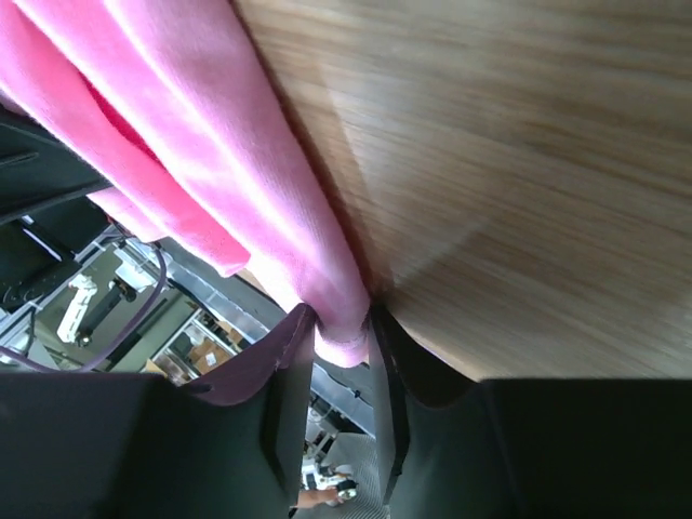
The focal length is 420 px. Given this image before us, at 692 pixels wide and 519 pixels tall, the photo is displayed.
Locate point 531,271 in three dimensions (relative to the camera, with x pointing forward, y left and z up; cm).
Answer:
(7.6, -3.3, -0.2)

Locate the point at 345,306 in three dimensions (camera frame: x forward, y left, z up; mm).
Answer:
(128, 1, -14)

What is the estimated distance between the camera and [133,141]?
12.4 centimetres

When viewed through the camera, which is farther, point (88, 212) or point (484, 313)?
point (88, 212)

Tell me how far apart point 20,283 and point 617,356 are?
0.482 meters

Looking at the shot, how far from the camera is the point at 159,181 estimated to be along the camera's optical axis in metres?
0.135

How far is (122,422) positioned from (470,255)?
0.068m

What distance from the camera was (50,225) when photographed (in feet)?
1.411

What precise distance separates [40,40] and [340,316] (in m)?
0.105

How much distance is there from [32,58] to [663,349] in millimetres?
148

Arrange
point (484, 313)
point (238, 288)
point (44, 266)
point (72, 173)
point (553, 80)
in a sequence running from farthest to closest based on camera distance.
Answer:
point (44, 266)
point (238, 288)
point (72, 173)
point (484, 313)
point (553, 80)

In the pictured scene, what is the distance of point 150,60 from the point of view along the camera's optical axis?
75 millimetres

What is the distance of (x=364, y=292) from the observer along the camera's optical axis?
13.1 cm

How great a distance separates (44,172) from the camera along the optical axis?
191 millimetres

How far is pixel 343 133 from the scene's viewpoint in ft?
0.263

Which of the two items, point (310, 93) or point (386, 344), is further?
point (386, 344)

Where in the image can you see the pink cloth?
(216, 151)

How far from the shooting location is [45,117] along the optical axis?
0.112m
